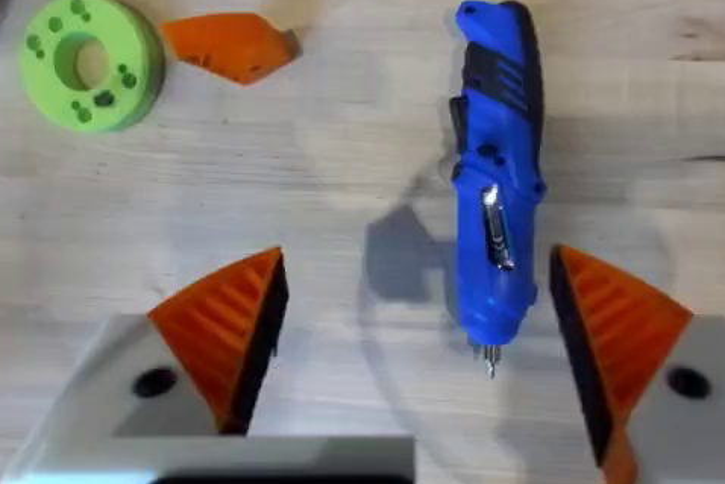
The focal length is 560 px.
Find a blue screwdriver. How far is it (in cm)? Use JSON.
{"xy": [496, 106], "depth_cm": 31.8}
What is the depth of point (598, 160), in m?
0.35
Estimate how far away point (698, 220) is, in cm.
34.9
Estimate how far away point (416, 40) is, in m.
0.36
